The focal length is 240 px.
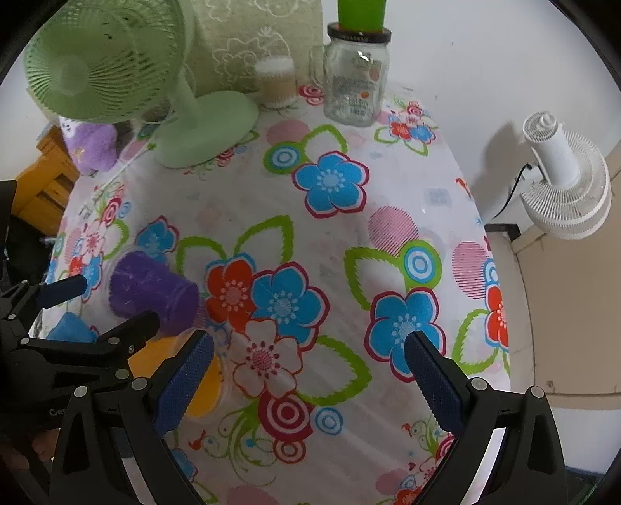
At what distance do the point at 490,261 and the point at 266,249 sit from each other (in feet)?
0.819

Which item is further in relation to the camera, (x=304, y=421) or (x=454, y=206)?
(x=454, y=206)

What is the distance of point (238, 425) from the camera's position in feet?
0.587

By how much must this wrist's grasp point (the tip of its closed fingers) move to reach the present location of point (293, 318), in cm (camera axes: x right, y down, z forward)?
(-1.5, 1.1, 8.1)

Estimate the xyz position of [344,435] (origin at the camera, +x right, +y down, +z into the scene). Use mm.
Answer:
(31, 151, 172)

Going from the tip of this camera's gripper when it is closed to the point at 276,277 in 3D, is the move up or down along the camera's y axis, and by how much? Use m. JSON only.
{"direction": "up", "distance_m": 0.025}

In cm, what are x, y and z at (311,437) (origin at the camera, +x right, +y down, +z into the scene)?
(0.2, 15.3, 17.3)

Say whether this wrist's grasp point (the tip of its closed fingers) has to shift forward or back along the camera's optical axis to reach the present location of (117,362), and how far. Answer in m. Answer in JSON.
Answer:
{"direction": "back", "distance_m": 0.043}

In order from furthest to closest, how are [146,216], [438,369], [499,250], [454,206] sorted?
[499,250] → [146,216] → [454,206] → [438,369]

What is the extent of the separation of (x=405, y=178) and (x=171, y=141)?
13.09 inches

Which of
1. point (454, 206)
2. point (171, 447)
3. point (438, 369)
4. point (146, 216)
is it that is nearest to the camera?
point (438, 369)

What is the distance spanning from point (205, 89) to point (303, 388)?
1.576 feet

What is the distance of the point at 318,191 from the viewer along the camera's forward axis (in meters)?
0.252

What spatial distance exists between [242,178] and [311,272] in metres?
0.144

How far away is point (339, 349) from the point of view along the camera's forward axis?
199mm

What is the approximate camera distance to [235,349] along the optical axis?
203mm

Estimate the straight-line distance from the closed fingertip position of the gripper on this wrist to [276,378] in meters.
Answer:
0.094

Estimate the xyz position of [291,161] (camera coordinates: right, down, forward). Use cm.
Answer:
(-2.1, -12.5, 26.9)

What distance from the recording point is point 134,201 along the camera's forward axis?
27.3 cm

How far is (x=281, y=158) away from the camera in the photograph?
271 mm

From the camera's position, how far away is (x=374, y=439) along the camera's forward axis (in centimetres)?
16.8

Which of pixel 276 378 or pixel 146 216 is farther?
pixel 146 216

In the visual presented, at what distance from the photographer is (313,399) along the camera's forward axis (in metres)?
0.185

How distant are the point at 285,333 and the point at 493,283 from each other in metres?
0.229

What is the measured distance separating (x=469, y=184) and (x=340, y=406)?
0.774 metres

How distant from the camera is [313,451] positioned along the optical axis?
0.552 ft

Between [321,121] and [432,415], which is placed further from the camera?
[321,121]
